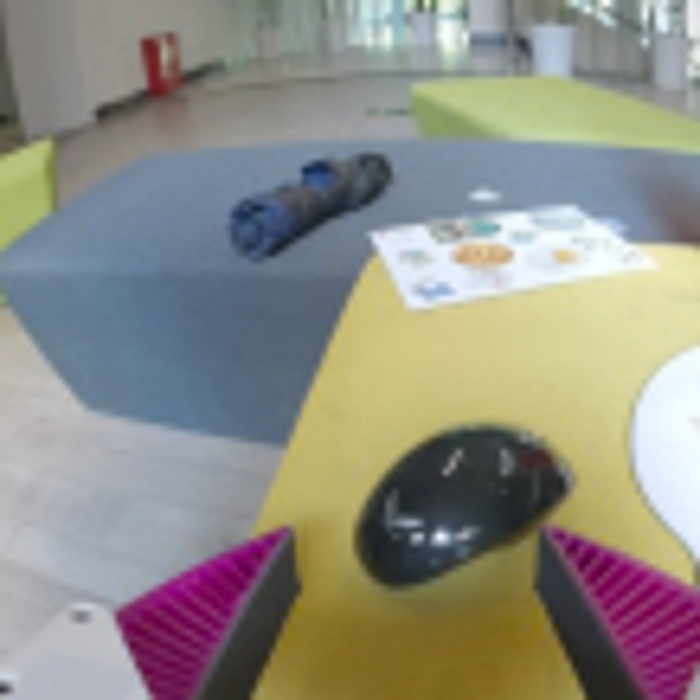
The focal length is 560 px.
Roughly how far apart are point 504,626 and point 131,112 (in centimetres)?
515.8

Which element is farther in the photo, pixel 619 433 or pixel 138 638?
pixel 619 433

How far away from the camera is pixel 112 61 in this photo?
13.760ft

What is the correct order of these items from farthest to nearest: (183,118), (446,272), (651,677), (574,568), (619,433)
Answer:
(183,118)
(446,272)
(619,433)
(574,568)
(651,677)

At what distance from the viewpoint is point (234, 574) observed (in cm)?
13.1

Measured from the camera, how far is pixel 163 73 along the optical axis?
4702 millimetres

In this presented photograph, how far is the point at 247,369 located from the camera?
0.742m

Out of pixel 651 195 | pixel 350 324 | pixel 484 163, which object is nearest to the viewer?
pixel 350 324

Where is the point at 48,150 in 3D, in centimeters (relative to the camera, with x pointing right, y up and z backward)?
(-91.1, 56.5, -141.4)

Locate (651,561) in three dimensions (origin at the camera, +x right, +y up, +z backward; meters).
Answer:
(0.128, -0.095, -0.207)

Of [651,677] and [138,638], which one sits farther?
[138,638]

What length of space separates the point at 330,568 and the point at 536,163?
0.698 metres

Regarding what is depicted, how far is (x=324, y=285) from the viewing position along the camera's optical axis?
584mm

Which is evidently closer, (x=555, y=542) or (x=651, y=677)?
(x=651, y=677)

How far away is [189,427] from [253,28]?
20.941 ft

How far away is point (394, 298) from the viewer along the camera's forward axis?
1.358ft

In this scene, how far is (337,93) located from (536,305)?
379.1cm

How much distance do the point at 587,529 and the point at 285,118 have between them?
330.4 centimetres

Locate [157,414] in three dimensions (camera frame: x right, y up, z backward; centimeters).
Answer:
(-33.2, -11.2, -92.4)

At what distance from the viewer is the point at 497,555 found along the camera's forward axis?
0.745 feet

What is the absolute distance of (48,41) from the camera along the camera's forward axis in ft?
12.422

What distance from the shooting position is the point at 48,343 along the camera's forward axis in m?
0.864

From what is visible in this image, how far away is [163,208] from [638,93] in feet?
11.448
